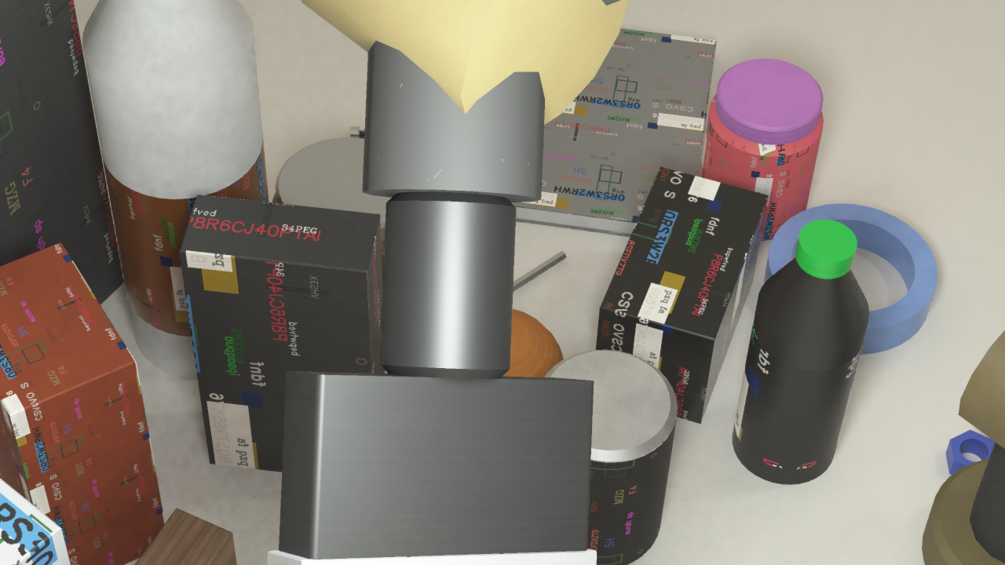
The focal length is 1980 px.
* **the box at (275,312) to the book at (624,133) dist:** 36 cm.
* **estimated depth of the box at (275,312):** 102 cm.
* **the book at (624,133) camera range:** 130 cm.
* **range to the surface at (266,410):** 109 cm.
* **the surface at (712,23) range from camera:** 140 cm.
